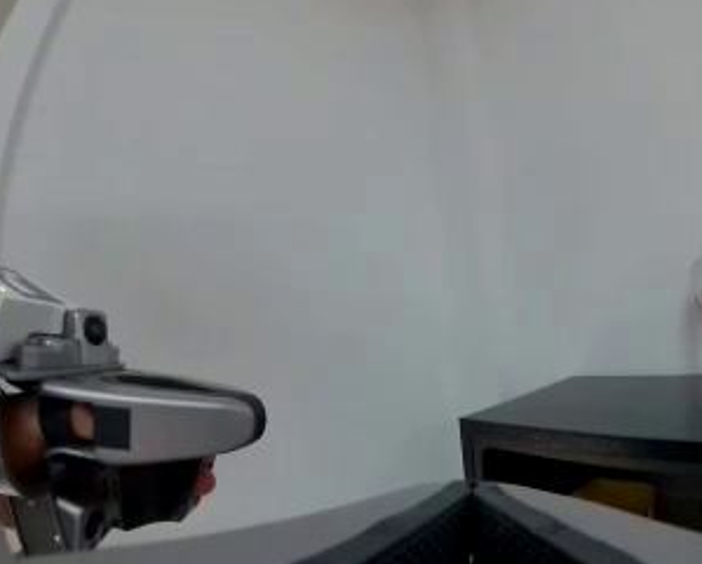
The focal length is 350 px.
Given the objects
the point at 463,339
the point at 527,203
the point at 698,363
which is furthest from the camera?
the point at 463,339

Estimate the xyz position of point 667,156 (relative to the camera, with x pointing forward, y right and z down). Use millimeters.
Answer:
(445, 531, -246)

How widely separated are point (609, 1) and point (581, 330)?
0.732 m

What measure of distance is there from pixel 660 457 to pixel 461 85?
3.121 ft

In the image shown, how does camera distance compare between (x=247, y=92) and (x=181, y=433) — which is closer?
(x=181, y=433)

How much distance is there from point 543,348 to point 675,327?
0.912 feet

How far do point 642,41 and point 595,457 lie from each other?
30.21 inches

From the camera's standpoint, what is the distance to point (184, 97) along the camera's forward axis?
67.8cm

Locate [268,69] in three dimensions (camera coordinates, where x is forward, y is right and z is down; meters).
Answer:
(0.764, -0.201, -0.459)

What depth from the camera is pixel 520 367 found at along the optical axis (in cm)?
70.6

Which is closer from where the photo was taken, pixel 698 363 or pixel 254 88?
pixel 698 363

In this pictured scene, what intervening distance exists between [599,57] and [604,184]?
28.8 centimetres

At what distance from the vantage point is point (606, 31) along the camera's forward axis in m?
0.537

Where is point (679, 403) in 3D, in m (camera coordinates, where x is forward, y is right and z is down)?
(0.287, 0.384, 0.145)

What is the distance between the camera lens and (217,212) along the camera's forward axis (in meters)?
0.675

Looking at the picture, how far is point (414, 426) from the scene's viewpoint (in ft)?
2.498

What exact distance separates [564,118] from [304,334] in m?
0.696

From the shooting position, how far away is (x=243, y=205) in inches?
27.45

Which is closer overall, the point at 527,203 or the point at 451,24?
the point at 527,203

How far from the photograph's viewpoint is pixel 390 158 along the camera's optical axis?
86.8cm

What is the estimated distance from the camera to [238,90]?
72.7 cm

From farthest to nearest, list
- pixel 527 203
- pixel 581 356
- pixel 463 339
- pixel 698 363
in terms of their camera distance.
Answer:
pixel 463 339 → pixel 527 203 → pixel 581 356 → pixel 698 363

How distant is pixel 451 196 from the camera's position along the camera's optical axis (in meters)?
0.867
